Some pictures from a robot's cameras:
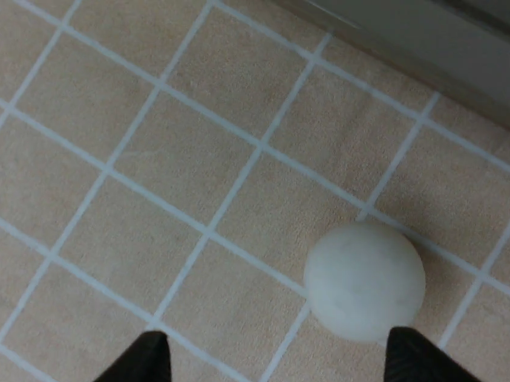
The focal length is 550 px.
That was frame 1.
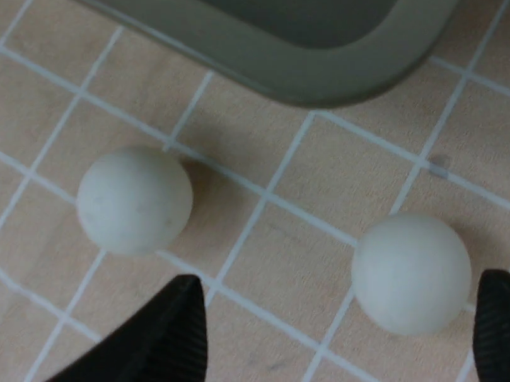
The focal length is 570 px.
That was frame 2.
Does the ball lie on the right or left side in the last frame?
Right
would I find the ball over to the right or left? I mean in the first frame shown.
Right
